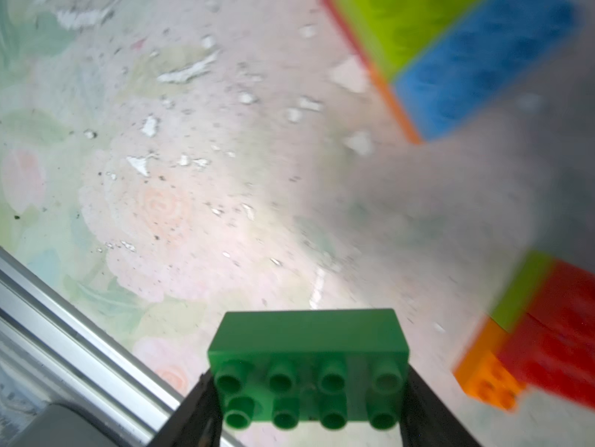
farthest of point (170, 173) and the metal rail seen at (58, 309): The metal rail seen at (58, 309)
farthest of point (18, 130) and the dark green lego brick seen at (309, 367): Point (18, 130)
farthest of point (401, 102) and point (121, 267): Point (121, 267)
